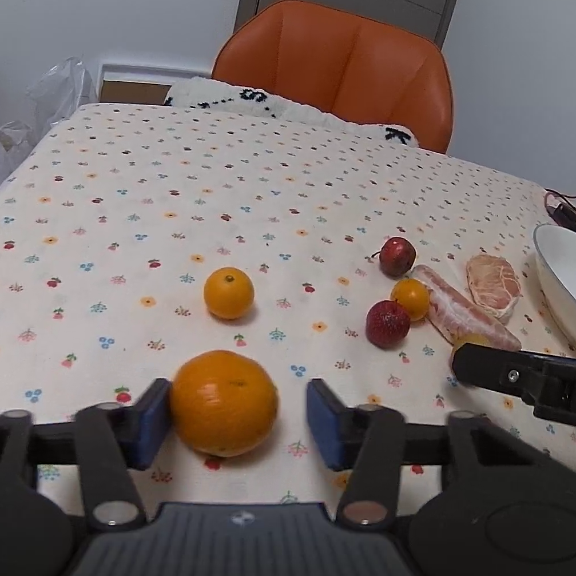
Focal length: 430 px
I'd like to know the width of the smaller orange at (228, 293).
Options: 4.0 cm | 6.3 cm | 2.5 cm | 10.0 cm
Answer:
2.5 cm
Depth-wise, which is further back, the large orange at (223, 402) or the orange chair?
Options: the large orange | the orange chair
Answer:
the orange chair
